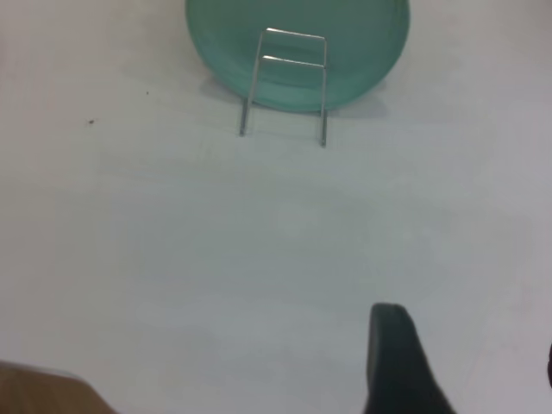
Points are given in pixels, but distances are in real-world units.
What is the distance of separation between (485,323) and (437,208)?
11.7cm

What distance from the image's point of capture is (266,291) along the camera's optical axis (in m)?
0.453

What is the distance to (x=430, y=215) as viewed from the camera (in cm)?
50.5

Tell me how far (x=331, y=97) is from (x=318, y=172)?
85 mm

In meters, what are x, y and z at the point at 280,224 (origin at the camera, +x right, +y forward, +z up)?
(0.009, 0.489, -0.012)

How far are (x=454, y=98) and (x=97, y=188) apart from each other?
39.2 cm

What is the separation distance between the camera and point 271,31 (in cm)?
50.3

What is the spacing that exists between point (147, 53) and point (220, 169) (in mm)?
181

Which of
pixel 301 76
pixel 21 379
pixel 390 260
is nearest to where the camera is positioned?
pixel 21 379

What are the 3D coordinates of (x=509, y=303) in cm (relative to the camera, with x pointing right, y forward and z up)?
(20.7, 46.1, -8.0)

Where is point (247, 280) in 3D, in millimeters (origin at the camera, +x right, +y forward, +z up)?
(-21, 457, -61)

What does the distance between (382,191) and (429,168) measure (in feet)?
0.195

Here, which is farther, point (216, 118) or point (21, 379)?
point (216, 118)

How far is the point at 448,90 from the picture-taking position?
1.948 ft

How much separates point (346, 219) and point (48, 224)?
271mm

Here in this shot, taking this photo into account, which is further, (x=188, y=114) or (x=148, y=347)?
(x=188, y=114)

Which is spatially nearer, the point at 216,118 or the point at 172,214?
the point at 172,214

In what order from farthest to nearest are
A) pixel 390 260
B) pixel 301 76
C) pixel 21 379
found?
pixel 301 76 → pixel 390 260 → pixel 21 379

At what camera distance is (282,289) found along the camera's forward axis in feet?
1.492

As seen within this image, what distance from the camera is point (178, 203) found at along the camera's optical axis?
0.494m

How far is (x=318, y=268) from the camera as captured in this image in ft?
1.533

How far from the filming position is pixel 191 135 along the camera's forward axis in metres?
0.538

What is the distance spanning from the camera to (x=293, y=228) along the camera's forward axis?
1.601 feet
